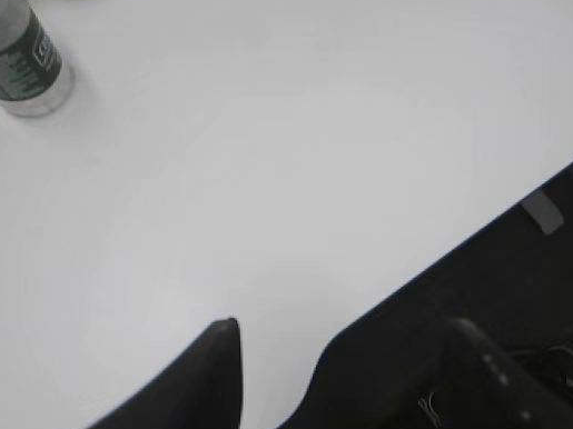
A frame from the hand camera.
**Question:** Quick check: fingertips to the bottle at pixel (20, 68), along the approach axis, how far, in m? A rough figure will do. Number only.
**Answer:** 0.28

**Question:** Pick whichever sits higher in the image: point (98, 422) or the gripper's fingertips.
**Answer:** the gripper's fingertips

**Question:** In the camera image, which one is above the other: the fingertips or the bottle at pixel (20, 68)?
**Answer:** the bottle at pixel (20, 68)

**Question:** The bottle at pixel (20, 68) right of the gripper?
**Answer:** no

